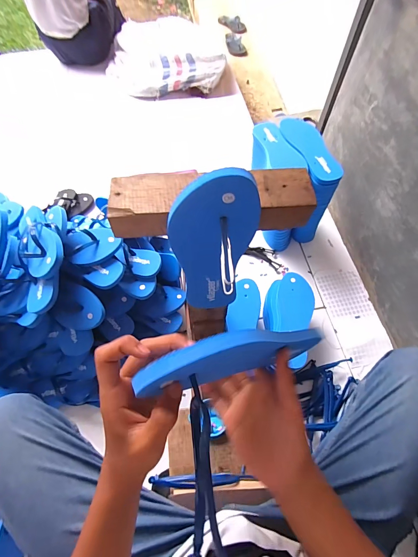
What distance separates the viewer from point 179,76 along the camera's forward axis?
1.25 m

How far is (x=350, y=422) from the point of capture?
0.48 m

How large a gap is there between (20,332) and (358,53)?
1058 mm

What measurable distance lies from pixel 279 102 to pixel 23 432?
1.64 metres

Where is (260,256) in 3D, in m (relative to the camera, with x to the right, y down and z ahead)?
(0.161, -0.068, 0.931)

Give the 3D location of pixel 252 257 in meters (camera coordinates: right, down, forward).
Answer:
(0.134, -0.063, 0.930)

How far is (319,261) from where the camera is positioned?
3.026 feet

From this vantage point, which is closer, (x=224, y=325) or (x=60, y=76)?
(x=224, y=325)

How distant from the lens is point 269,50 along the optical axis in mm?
1680

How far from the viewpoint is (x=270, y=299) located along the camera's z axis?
2.543 feet

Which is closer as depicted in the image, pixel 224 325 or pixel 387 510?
pixel 387 510

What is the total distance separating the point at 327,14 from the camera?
5.586 ft

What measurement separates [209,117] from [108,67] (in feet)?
1.62

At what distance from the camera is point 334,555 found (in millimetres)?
286

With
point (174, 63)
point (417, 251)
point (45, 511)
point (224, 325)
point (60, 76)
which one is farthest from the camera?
point (60, 76)

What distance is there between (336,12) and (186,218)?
2.10m

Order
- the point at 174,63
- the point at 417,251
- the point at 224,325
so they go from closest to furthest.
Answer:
the point at 224,325
the point at 417,251
the point at 174,63

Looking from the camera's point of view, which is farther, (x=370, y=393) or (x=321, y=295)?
(x=321, y=295)

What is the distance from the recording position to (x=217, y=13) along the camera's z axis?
2.02 meters

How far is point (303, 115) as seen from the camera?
3.727ft

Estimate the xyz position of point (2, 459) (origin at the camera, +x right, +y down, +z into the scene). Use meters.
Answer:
(-0.267, 0.235, 0.389)

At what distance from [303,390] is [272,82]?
1.54m

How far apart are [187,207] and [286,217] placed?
10.7 cm
